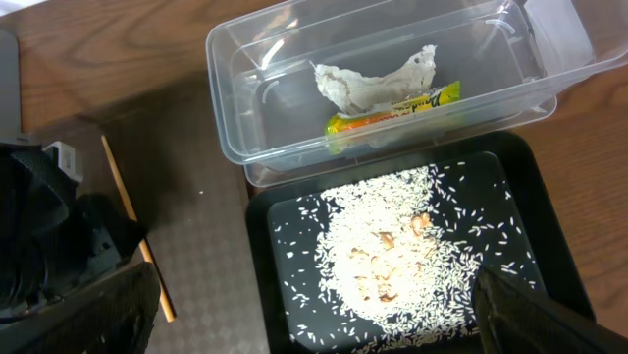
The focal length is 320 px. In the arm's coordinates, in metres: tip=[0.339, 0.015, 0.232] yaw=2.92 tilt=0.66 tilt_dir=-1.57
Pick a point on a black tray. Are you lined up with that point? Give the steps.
Black tray: at (500, 147)
Going straight down, the gripper lands at: (351, 258)
Error right in the picture: about 0.148 m
Error up in the picture: about 0.107 m
Picture right, in the arm's axes = (cos(yaw), sin(yaw)) = (cos(2.92), sin(2.92)) = (-0.976, 0.220)
Picture up, in the arm's axes = (-sin(yaw), cos(yaw)) = (-0.220, -0.976)
Move = error right * picture right + error up * picture up = 0.148 * (-0.976, 0.220) + 0.107 * (-0.220, -0.976) = (-0.168, -0.072) m
New position = tip + move = (0.339, 0.015) + (-0.168, -0.072) = (0.171, -0.057) m
Length of the move = sqrt((-0.168)^2 + (-0.072)^2) = 0.183 m
Lined up (within 0.02 m)? 0.183 >= 0.02, so no
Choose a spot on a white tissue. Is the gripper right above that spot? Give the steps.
White tissue: at (354, 91)
Going straight down, the gripper lands at: (351, 258)
Error right in the picture: about 0.007 m
Error up in the picture: about 0.168 m
Picture right, in the arm's axes = (cos(yaw), sin(yaw)) = (cos(2.92), sin(2.92)) = (-0.976, 0.220)
Picture up, in the arm's axes = (-sin(yaw), cos(yaw)) = (-0.220, -0.976)
Move = error right * picture right + error up * picture up = 0.007 * (-0.976, 0.220) + 0.168 * (-0.220, -0.976) = (-0.044, -0.162) m
New position = tip + move = (0.339, 0.015) + (-0.044, -0.162) = (0.295, -0.147) m
Length of the move = sqrt((-0.044)^2 + (-0.162)^2) = 0.168 m
Lined up (within 0.02 m)? 0.168 >= 0.02, so no
